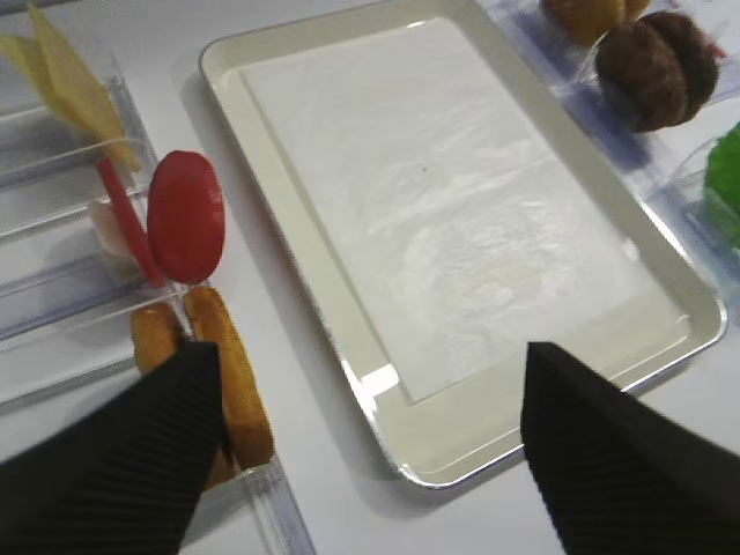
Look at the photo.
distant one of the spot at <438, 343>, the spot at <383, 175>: The spot at <383, 175>.
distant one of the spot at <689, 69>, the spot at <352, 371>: The spot at <689, 69>.
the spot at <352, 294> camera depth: 380 mm.
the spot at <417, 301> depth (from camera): 384 mm.
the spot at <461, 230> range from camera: 415 mm.
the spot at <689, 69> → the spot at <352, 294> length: 296 mm.
